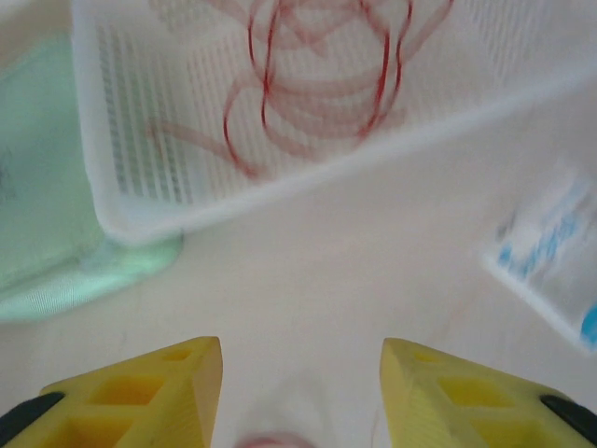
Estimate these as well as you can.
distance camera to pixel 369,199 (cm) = 31.4
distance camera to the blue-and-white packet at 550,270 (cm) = 25.8
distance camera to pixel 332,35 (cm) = 34.3
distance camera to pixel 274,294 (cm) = 32.7
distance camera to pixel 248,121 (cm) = 35.6
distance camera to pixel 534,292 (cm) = 26.0
